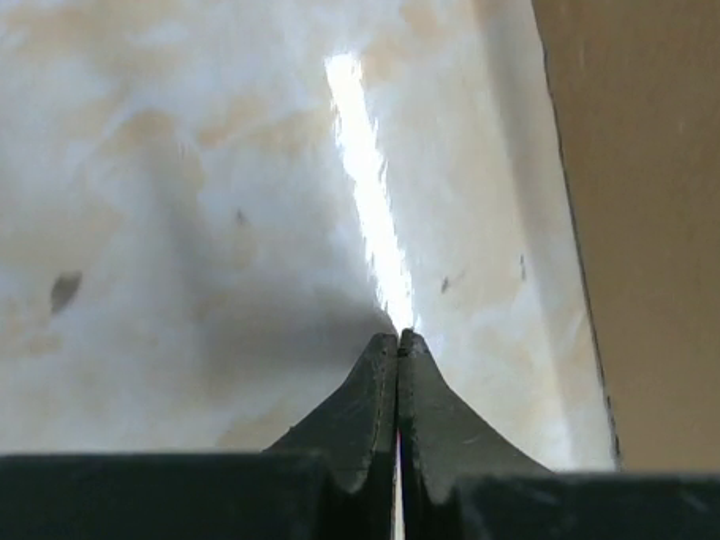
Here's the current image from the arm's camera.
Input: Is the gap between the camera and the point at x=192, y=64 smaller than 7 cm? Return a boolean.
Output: False
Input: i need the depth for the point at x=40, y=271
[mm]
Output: Close to 119 mm.
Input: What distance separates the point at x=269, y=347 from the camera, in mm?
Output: The point at x=269, y=347 sits about 141 mm away.
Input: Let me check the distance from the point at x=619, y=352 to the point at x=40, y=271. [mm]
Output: Estimated: 147 mm.
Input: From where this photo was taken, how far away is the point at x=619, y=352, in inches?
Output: 6.8 in, roughly.
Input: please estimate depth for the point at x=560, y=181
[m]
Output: Looks like 0.162 m.
